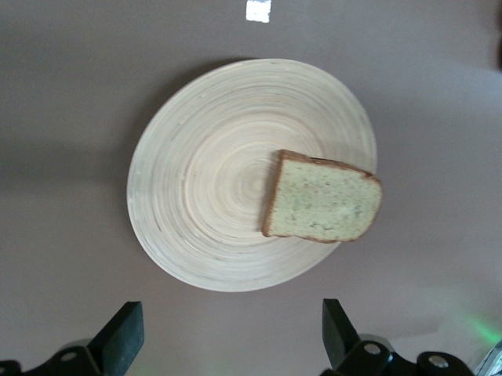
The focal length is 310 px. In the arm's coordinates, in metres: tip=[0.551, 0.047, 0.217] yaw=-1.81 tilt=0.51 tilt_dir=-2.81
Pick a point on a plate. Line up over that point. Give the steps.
Plate: pixel (201, 171)
Spot straight below the gripper: (188, 161)
Gap right in the image ≈ 0.013 m
Gap up in the image ≈ -0.017 m
Image right, in the arm's axes = (cos(yaw), sin(yaw)) = (cos(-1.81), sin(-1.81)) = (-0.237, -0.972)
Image up, in the arm's axes = (-sin(yaw), cos(yaw)) = (0.972, -0.237)
Move = gap right * image right + gap up * image up = 0.013 * (-0.237, -0.972) + (-0.017) * (0.972, -0.237) = (-0.020, -0.009) m
Target = tip + move = (0.551, 0.047) + (-0.020, -0.009) = (0.531, 0.038) m
Distance to move = sqrt((-0.020)^2 + (-0.009)^2) = 0.022 m
Lined up before moving (within 0.02 m)? 0.022 >= 0.02, so no
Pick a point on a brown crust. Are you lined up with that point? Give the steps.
Brown crust: pixel (285, 154)
Spot straight below the gripper: (188, 161)
Gap right in the image ≈ 0.111 m
Gap up in the image ≈ -0.005 m (as if seen from straight overhead; perspective puts the point's pixel above the landing spot)
Image right, in the arm's axes = (cos(yaw), sin(yaw)) = (cos(-1.81), sin(-1.81)) = (-0.237, -0.972)
Image up, in the arm's axes = (-sin(yaw), cos(yaw)) = (0.972, -0.237)
Move = gap right * image right + gap up * image up = 0.111 * (-0.237, -0.972) + (-0.005) * (0.972, -0.237) = (-0.031, -0.107) m
Target = tip + move = (0.551, 0.047) + (-0.031, -0.107) = (0.520, -0.060) m
Distance to move = sqrt((-0.031)^2 + (-0.107)^2) = 0.111 m
Lined up (within 0.02 m)? 0.111 >= 0.02, so no
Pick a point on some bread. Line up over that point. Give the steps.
Bread: pixel (325, 201)
Spot straight below the gripper: (188, 161)
Gap right in the image ≈ 0.161 m
Gap up in the image ≈ -0.069 m
Image right, in the arm's axes = (cos(yaw), sin(yaw)) = (cos(-1.81), sin(-1.81)) = (-0.237, -0.972)
Image up, in the arm's axes = (-sin(yaw), cos(yaw)) = (0.972, -0.237)
Move = gap right * image right + gap up * image up = 0.161 * (-0.237, -0.972) + (-0.069) * (0.972, -0.237) = (-0.105, -0.140) m
Target = tip + move = (0.551, 0.047) + (-0.105, -0.140) = (0.446, -0.093) m
Distance to move = sqrt((-0.105)^2 + (-0.140)^2) = 0.175 m
Lined up before moving (within 0.02 m)? 0.175 >= 0.02, so no
